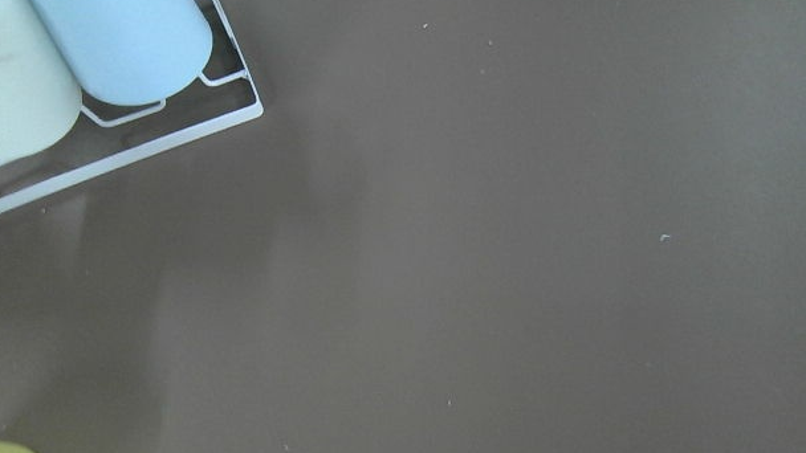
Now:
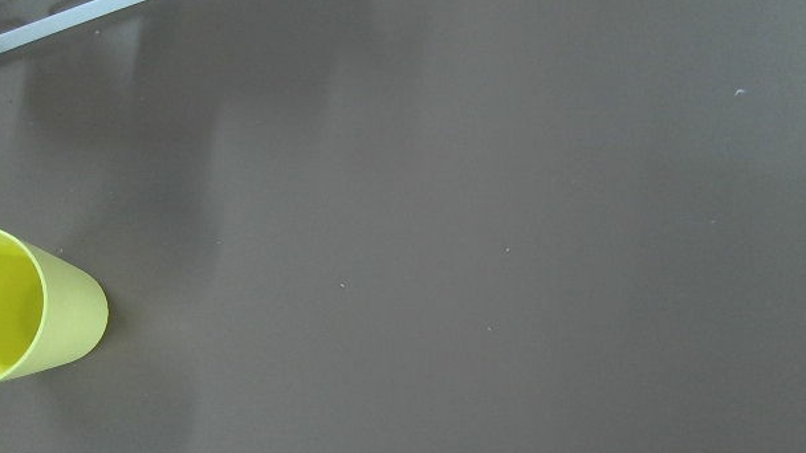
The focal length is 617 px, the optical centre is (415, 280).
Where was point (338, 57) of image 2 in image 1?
[274, 223]
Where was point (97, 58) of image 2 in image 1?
[43, 235]
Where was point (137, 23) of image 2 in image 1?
[82, 200]
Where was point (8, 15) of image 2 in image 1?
out of view
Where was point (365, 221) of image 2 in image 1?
[303, 381]
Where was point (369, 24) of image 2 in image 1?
[302, 191]
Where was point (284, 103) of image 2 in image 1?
[223, 270]
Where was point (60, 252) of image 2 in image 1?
[4, 428]
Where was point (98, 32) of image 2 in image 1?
[45, 210]
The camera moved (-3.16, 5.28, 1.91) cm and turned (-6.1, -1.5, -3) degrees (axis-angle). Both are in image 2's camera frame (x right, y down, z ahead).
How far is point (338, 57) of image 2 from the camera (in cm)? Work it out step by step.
Same point in image 1: (274, 223)
Lens distortion: small
Without the rotation = (274, 223) rotated by (6.1, 1.5, 3) degrees = (294, 149)
Disparity in y = 149 − 57 = 92 px
Pixels from centre = 149 − 280 = -131 px
Depth = (focal length × move down − pixels from centre × move ahead) / disparity = (617 × 5.28 − (-131) × 1.91) / 92 = (3257.76 − (-250.21)) / 92 = 3507.97 / 92 = 38.1 cm
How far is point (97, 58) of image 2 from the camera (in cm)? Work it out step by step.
Same point in image 1: (43, 235)
Lens distortion: small
Without the rotation = (43, 235) rotated by (6.1, 1.5, 3) degrees = (64, 150)
Disparity in y = 150 − 58 = 92 px
Pixels from centre = 150 − 280 = -130 px
Depth = (focal length × move down − pixels from centre × move ahead) / disparity = (617 × 5.28 − (-130) × 1.91) / 92 = (3257.76 − (-248.3)) / 92 = 3506.06 / 92 = 38.1 cm
